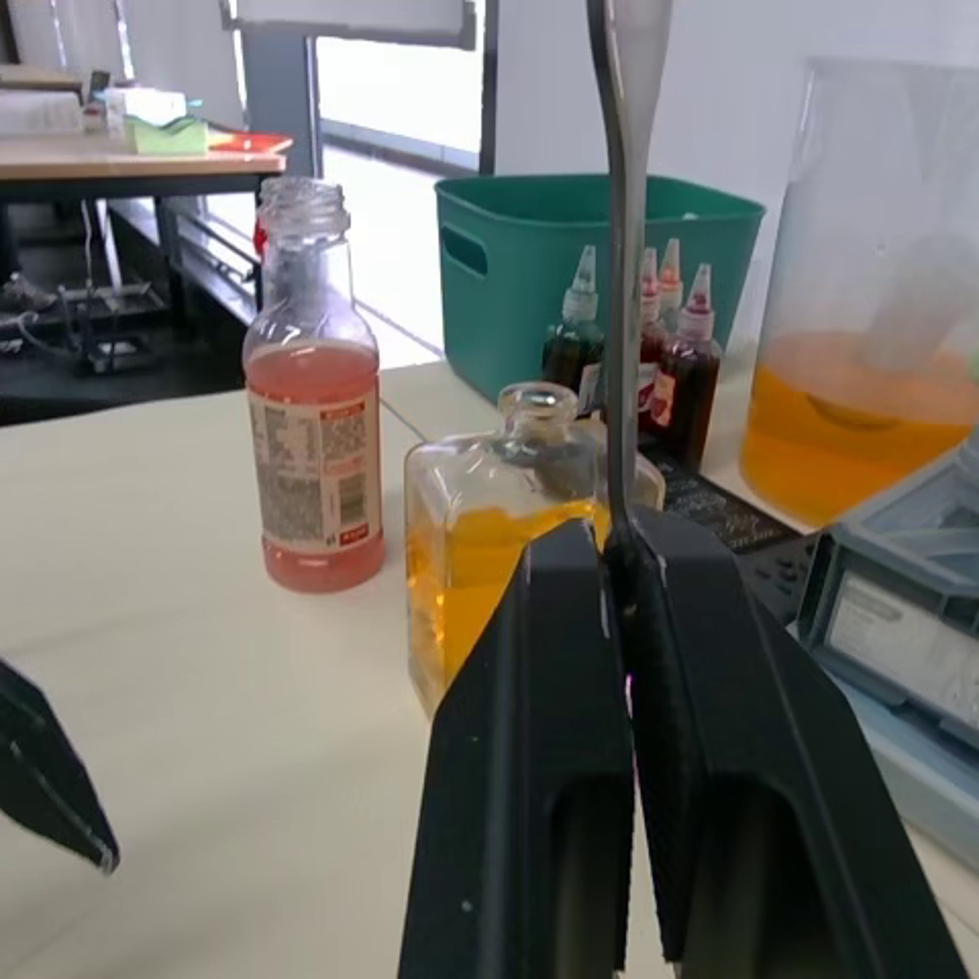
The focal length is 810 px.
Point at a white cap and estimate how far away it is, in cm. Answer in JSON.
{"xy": [582, 296], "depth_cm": 50.2}
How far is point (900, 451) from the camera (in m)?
0.455
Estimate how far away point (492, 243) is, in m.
0.555
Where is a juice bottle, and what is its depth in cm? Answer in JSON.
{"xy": [311, 347], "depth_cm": 35.4}
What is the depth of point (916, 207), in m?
0.407
